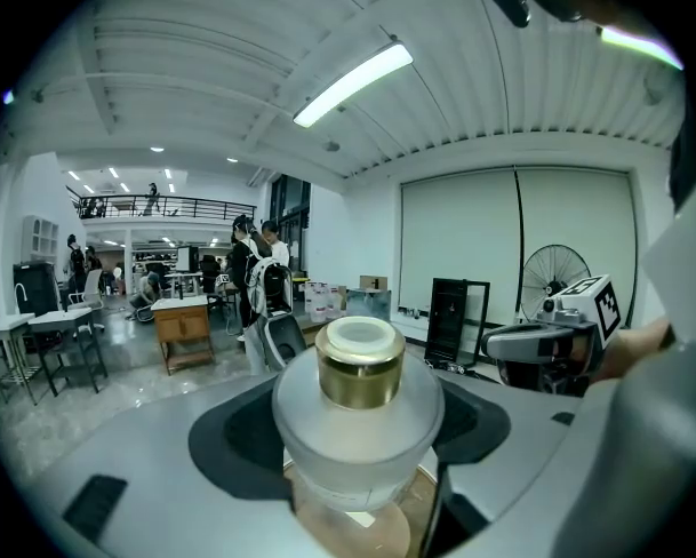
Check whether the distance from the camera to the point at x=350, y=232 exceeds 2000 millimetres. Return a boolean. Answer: True
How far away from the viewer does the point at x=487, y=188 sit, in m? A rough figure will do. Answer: About 1.87 metres
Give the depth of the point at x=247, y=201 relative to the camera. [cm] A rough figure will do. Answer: About 602 centimetres
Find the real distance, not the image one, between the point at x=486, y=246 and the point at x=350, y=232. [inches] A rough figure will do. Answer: About 94 inches
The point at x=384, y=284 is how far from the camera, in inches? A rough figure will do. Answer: About 113 inches
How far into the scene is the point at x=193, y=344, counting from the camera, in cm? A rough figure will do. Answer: About 173 centimetres
